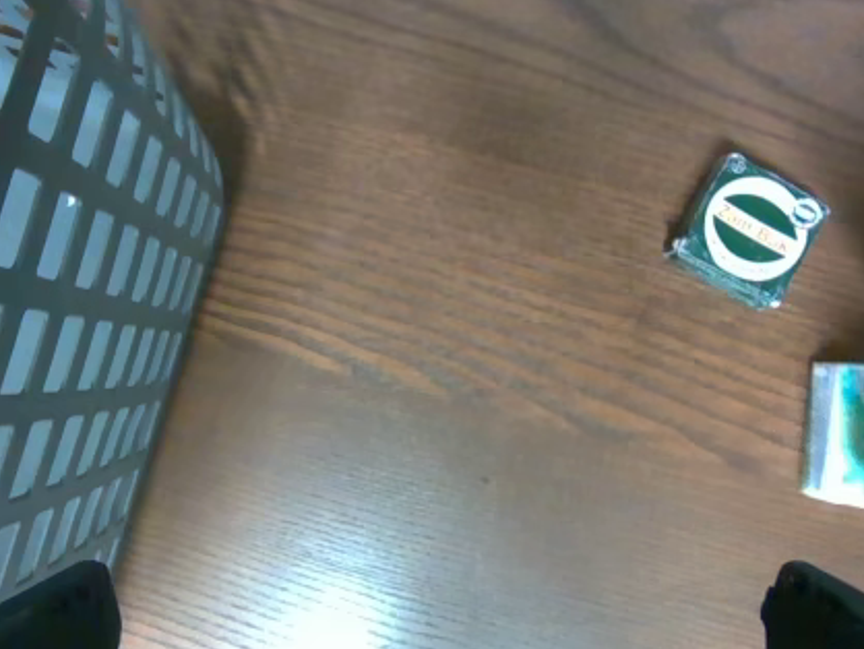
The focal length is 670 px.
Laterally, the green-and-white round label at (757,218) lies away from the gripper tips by 173 mm to the right.
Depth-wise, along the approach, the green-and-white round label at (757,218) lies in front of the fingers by 288 mm.
